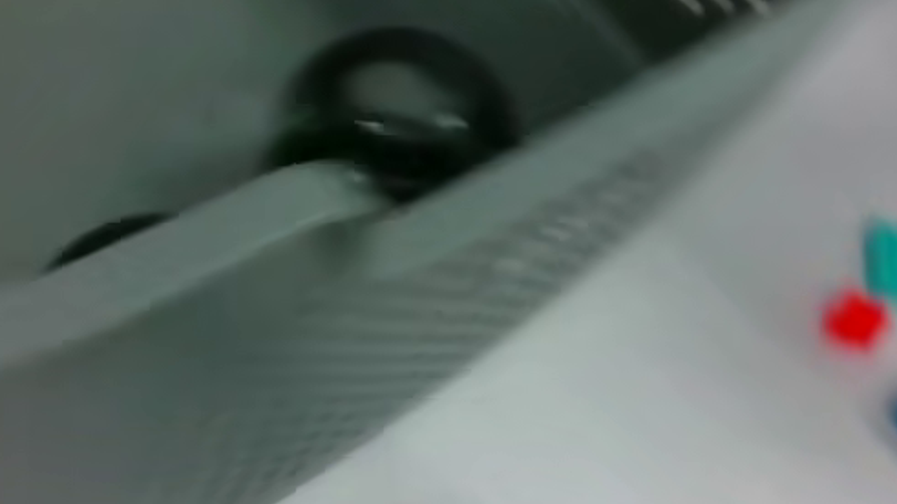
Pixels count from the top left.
> Which one is more in the foreground, the grey perforated storage bin or the small red block?
(A) the grey perforated storage bin (B) the small red block
A
> What does the small red block measure across, in inches?
0.8 in
